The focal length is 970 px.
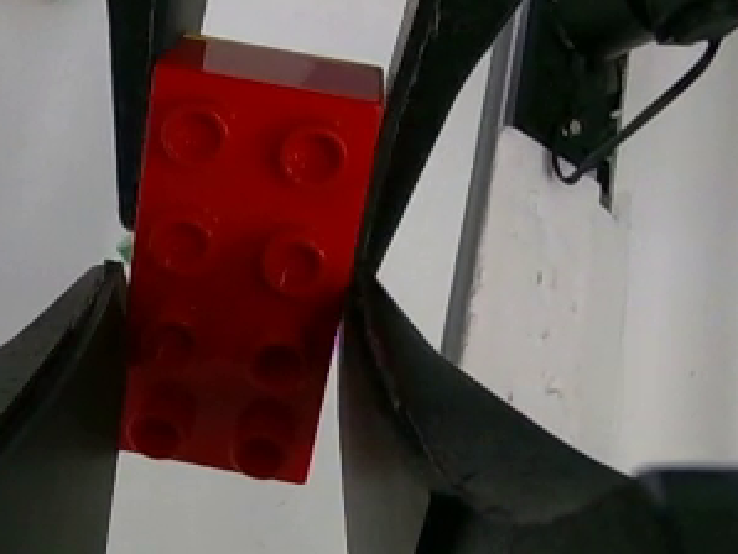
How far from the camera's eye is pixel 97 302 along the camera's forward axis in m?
0.12

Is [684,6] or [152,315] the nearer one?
[152,315]

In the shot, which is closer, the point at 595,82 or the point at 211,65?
the point at 211,65

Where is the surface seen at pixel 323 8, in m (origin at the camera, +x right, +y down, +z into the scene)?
(-0.026, -0.150, 0.529)

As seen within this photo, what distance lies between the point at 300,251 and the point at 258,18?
39.1cm

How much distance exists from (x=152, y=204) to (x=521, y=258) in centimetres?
46.7

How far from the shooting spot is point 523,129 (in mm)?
602

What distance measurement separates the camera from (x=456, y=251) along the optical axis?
561mm

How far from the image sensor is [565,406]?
58.6cm

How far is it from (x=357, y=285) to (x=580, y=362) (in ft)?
1.60

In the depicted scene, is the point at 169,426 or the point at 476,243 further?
the point at 476,243

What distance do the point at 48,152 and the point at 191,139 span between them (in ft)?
1.02

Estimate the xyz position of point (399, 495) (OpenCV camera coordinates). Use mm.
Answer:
(2, 18, 82)

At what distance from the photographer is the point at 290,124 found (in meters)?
0.13

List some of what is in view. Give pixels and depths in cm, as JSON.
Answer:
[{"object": "red brick", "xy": [248, 258], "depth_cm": 13.6}]

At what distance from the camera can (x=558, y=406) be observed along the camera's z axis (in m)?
0.58

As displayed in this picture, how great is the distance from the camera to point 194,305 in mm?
138

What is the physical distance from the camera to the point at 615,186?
2.190 feet
